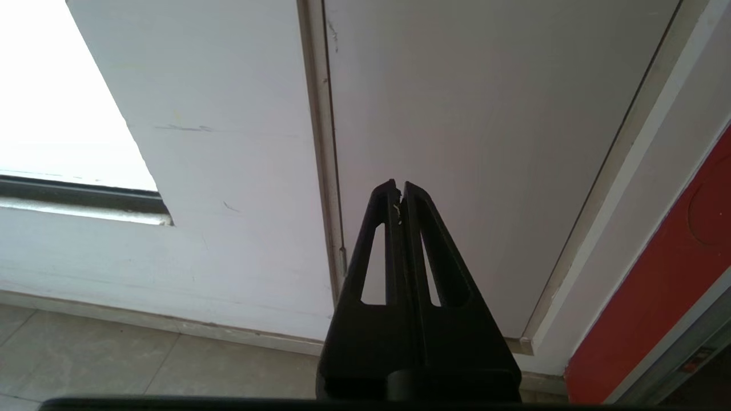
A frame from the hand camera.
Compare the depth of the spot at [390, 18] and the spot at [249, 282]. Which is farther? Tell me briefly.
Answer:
It's the spot at [249, 282].
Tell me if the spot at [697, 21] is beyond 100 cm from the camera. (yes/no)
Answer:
No.
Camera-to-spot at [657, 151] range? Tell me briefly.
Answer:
Around 60.2 cm.
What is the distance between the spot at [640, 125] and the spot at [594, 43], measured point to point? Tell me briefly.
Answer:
The distance is about 16.7 cm.
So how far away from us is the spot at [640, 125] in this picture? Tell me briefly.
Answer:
Approximately 61.2 cm.
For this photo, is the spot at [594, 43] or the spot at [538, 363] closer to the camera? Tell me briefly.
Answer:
The spot at [594, 43] is the nearer one.
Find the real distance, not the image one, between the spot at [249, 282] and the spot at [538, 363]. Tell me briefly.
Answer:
Roughly 84.6 cm.
